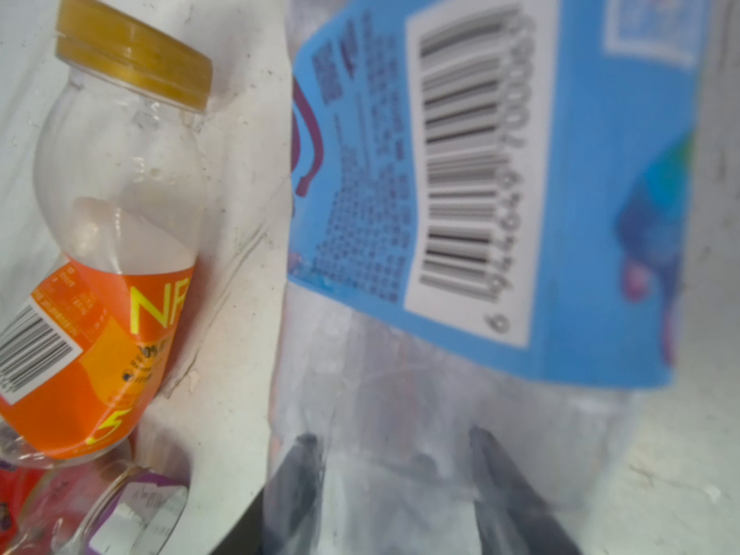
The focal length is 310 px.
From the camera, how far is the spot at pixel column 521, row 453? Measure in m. 0.100 metres
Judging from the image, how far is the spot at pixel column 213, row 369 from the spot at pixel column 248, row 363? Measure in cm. 2.0 centimetres
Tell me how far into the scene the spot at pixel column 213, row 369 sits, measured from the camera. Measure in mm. 146 millimetres
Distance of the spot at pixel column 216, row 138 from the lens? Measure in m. 0.139 metres
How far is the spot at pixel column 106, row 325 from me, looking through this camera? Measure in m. 0.130 metres
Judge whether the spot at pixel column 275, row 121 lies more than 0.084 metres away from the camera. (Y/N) Y
